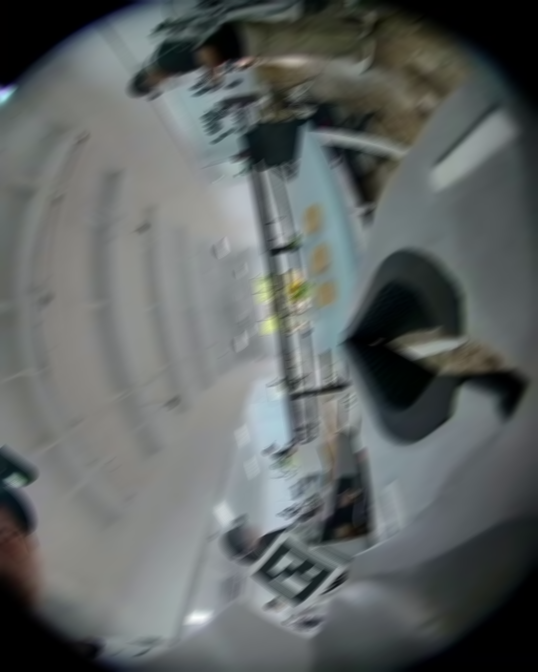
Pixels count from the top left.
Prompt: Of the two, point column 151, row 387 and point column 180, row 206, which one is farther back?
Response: point column 180, row 206

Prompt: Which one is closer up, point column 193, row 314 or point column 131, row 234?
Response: point column 131, row 234

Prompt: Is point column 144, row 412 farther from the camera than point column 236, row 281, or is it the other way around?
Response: point column 236, row 281

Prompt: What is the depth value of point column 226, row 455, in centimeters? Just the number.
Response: 283

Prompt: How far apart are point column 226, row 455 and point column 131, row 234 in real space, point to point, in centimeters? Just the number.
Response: 508

